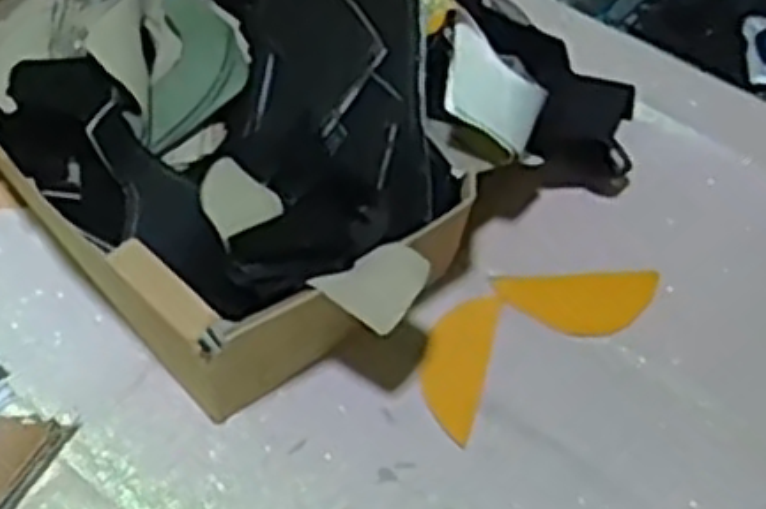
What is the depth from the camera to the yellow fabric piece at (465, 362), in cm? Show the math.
Edge pixels: (492, 295), (459, 445)
Actual size across the view: about 9.5 cm
Size in pixels = sqrt((492 - 459)^2 + (445 - 295)^2) = 154 px
Focal length: about 1090 px
Depth = focal length * actual size / size in pixels = 1090 * 9.5 / 154 = 67.2 cm
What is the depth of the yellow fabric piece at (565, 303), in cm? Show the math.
Edge pixels: (493, 288), (659, 281)
Actual size across the view: about 10.6 cm
Size in pixels = sqrt((659 - 493)^2 + (288 - 281)^2) = 166 px
Depth = focal length * actual size / size in pixels = 1090 * 10.6 / 166 = 69.6 cm
